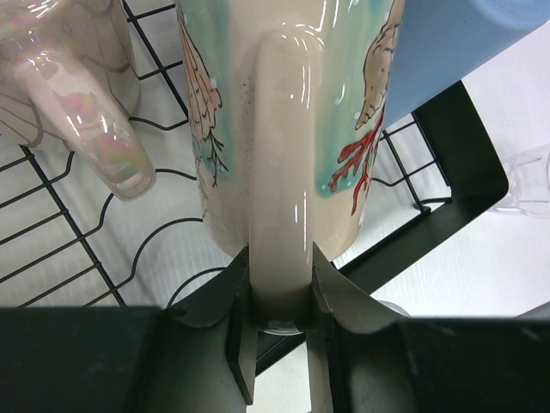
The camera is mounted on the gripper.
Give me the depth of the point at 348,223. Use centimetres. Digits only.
14.4
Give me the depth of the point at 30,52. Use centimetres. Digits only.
9.8
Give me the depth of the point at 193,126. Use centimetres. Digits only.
12.8
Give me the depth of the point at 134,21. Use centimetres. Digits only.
20.7
